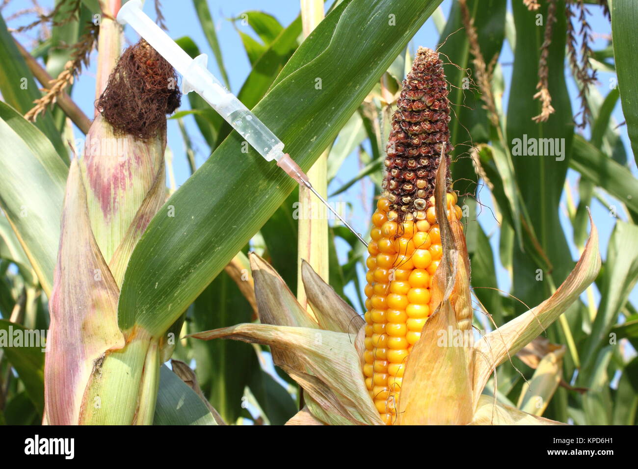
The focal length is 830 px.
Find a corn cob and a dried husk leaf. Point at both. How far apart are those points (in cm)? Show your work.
Corn cob: at (407, 231), depth: about 38.5 cm
Dried husk leaf: at (441, 335), depth: about 35.5 cm
Gap in the image plane: about 4.6 cm
Depth gap = 38.5 - 35.5 = 3.0 cm
Total distance = sqrt(gap in the image plane^2 + depth gap^2) = sqrt(4.6^2 + 3.0^2) = 5.5 cm
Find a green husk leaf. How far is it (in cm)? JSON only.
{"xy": [77, 311], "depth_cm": 38.5}
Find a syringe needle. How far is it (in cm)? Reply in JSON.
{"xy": [305, 182], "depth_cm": 38.5}
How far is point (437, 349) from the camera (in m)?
0.355
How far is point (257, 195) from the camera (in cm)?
37.6
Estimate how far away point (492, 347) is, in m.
0.391
